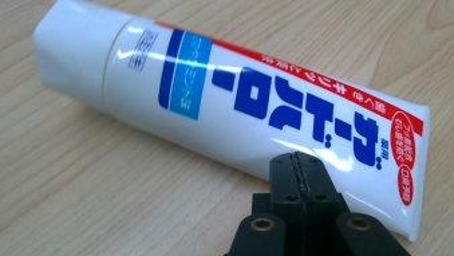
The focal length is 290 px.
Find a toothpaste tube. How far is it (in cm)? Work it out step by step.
Location: (237, 103)
Opposite edges: (43, 18), (423, 175)
Span in the image = √((423 - 43)² + (175 - 18)²) = 411 px
Actual span ≈ 15.3 cm
Depth = focal length · actual span / span in the image = 290 · 15.3 / 411 = 10.8 cm
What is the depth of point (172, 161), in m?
0.125
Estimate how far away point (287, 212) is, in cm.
7.6
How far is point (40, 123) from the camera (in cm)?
12.5
